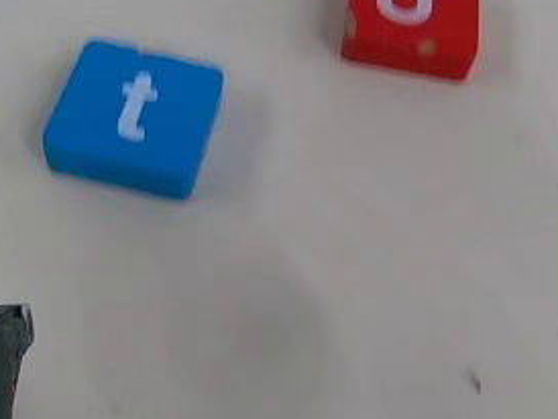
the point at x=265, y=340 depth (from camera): 15 cm
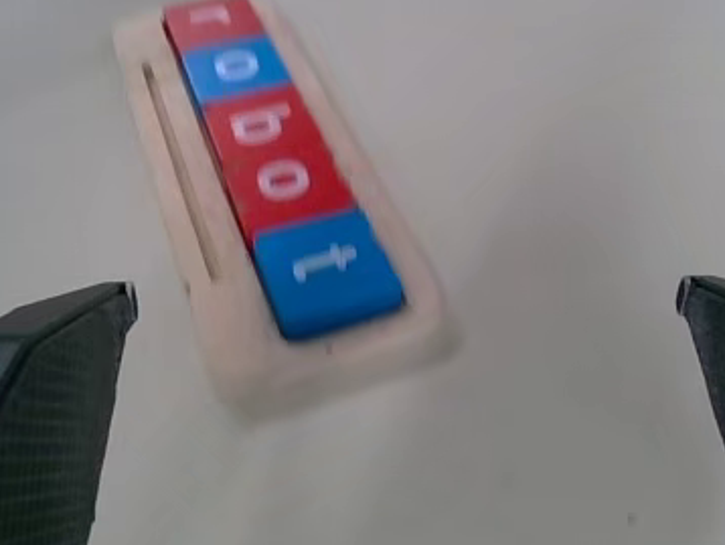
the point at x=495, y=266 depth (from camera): 22 cm
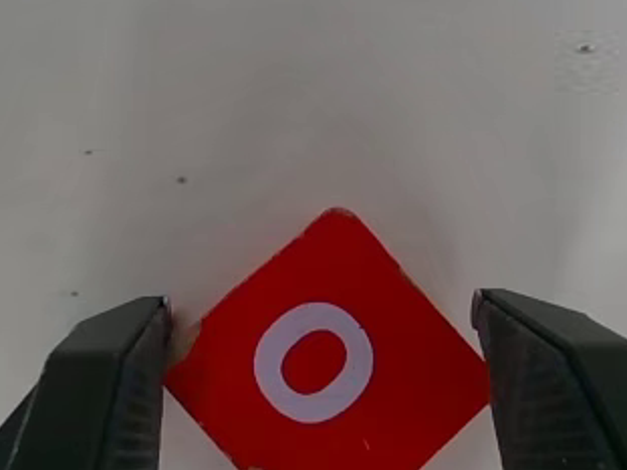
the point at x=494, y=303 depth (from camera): 10 cm
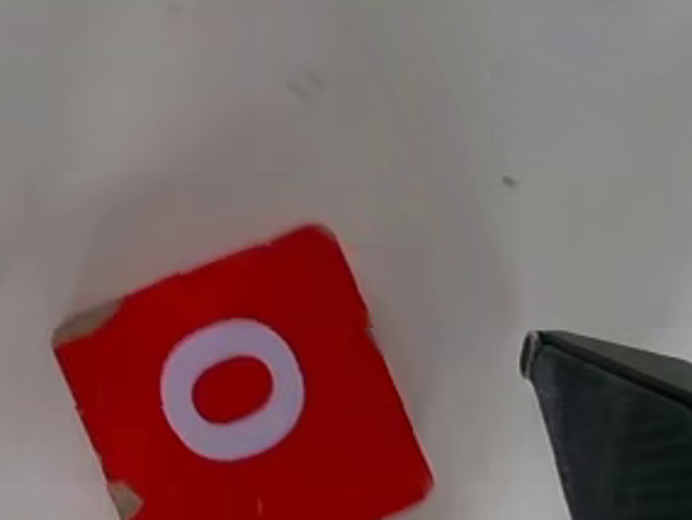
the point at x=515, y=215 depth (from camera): 12 cm
